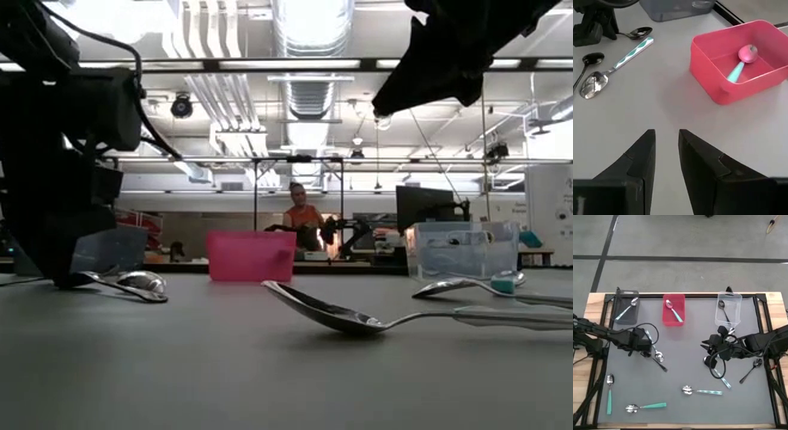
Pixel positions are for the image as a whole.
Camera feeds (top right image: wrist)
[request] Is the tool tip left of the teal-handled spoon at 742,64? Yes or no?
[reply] yes
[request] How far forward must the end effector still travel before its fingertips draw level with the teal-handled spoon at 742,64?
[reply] 11.3in
